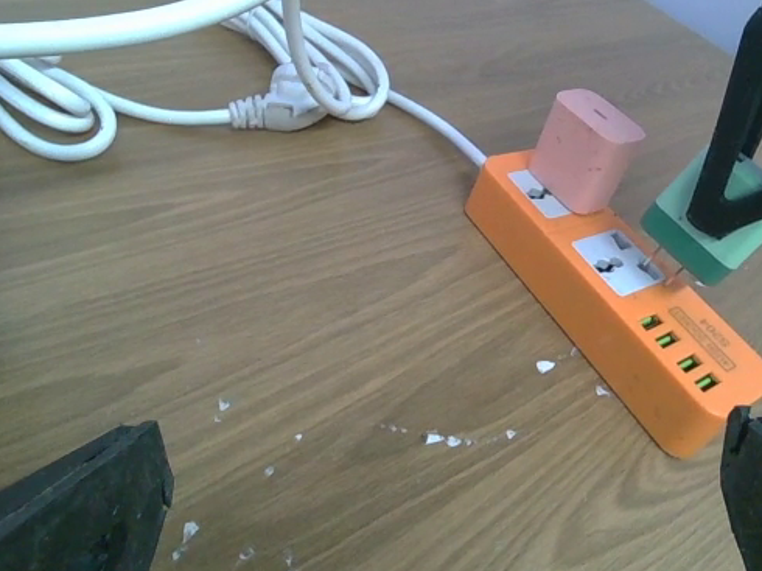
If this picture were projected onto a translucent screen, which side would the green plug at <713, 255> be on for someone watching from behind it: right or left? Answer: left
If the arm picks up objects in order from the right of the image to the left, which does it grab first, the green plug at <713, 255> or the pink plug at <585, 151>? Answer: the green plug
If you guide a person sharing the camera's view toward the orange power strip at <615, 291> by clock directions, with 12 straight ahead, is it closer to 9 o'clock or 3 o'clock? Answer: 3 o'clock
Treated as a south-up map, would the green plug at <713, 255> lie to the south of the pink plug at <585, 151>? Answer: no
